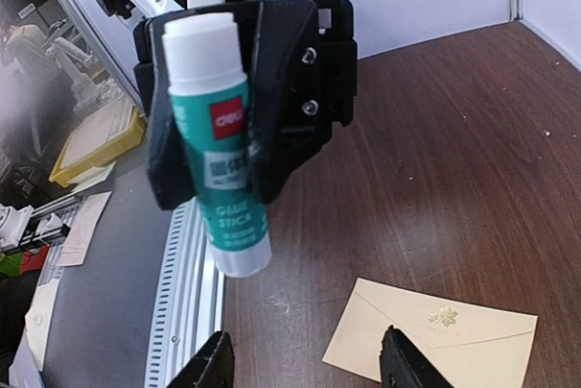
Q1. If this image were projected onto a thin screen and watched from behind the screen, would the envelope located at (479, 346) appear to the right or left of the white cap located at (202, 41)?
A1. left

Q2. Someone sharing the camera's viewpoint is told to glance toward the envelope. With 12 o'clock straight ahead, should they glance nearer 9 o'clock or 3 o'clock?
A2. 3 o'clock

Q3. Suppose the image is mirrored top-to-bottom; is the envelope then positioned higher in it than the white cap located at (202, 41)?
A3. yes

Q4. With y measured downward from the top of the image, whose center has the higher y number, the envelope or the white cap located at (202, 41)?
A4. the envelope

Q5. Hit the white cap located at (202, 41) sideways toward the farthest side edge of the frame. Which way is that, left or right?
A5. right

